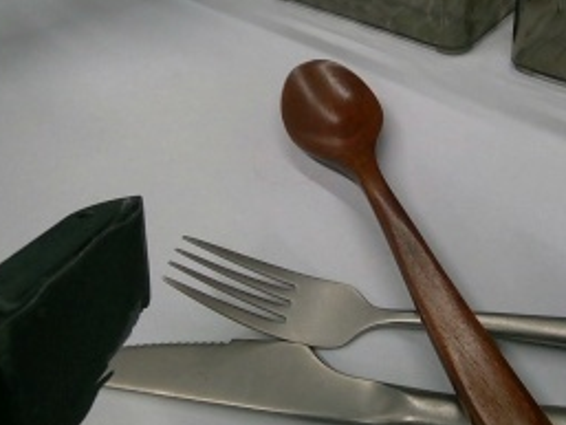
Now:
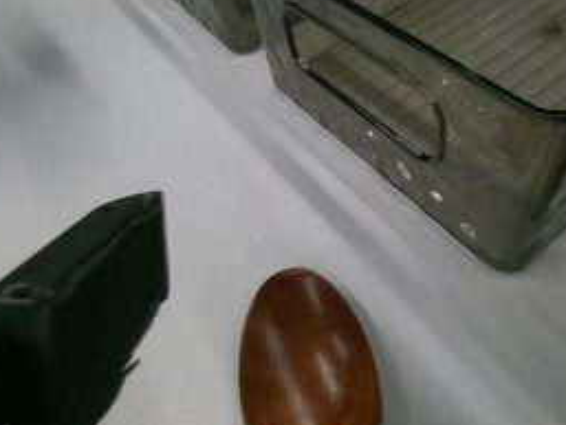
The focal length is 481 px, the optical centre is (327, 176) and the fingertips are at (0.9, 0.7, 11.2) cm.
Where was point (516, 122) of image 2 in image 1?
out of view
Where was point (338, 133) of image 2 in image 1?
[329, 6]
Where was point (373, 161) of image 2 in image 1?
[357, 15]
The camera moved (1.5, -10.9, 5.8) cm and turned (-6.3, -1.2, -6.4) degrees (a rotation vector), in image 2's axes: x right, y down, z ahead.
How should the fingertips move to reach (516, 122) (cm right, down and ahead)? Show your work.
Same point in image 1: out of view, so can't triangulate
Depth ≈ 11.6 cm
Right of the camera = (x - centre x) * depth / focal length = (516 - 327) * 11.6 / 481 = 4.6 cm
Down from the camera = (y - centre y) * depth / focal length = (122 - 176) * 11.6 / 481 = -1.3 cm
From the fingertips = (right, down, depth) - fingertips = (4.6, -1.3, 11.6) - (0.9, 0.7, 11.2) = (3.7, -2.0, 0.4) cm
Is that point where the fingertips would close? maybe
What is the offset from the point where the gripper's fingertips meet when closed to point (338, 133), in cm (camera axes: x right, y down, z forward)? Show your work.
Same point in image 1: (329, 6)
Lens distortion: small
Corrected for the turn = (329, 6) rotated by (6.3, 1.2, 6.4) degrees = (362, -54)
Shift in y = -54 - 133 = -187 px
Pixels from centre = -54 - 176 = -230 px
Depth = (focal length * move down - pixels from centre * move ahead) / shift = (481 * (-10.9) - (-230) * 5.8) / (-187) = (-5242.9 - (-1334)) / (-187) = -3908.9 / (-187) = 20.9 cm
Right of the camera = (x - centre x) * depth / focal length = (338 - 327) * 20.9 / 481 = 0.5 cm
Down from the camera = (y - centre y) * depth / focal length = (133 - 176) * 20.9 / 481 = -1.9 cm
From the fingertips = (right, down, depth) - fingertips = (0.5, -1.9, 20.9) - (0.9, 0.7, 11.2) = (-0.4, -2.6, 9.7) cm
Is that point where the fingertips would close? no
